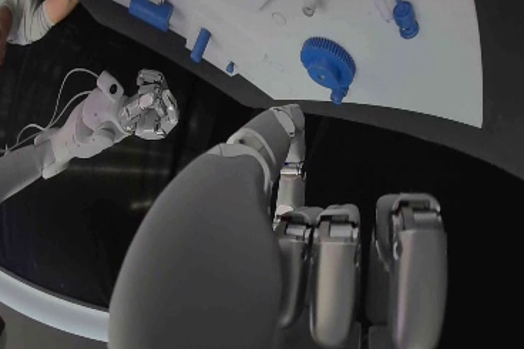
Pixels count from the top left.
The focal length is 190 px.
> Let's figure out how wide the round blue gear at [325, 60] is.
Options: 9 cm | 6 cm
6 cm
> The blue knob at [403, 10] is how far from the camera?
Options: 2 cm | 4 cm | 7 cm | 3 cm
7 cm
